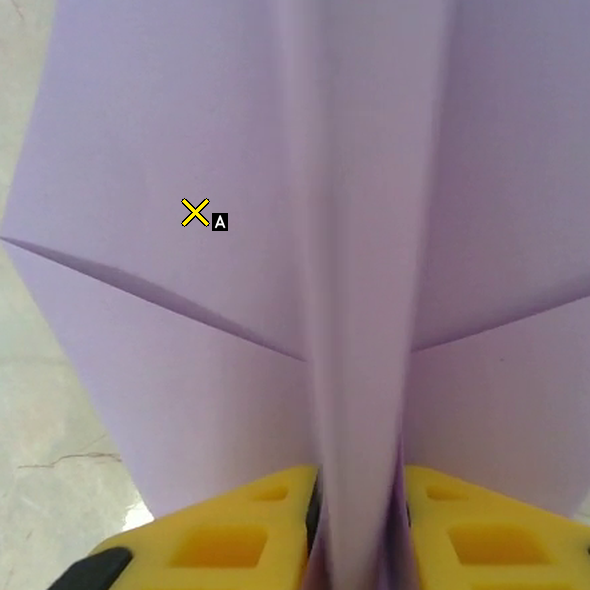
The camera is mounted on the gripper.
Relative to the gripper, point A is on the left.
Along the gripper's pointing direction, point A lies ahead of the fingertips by 2.0 cm.
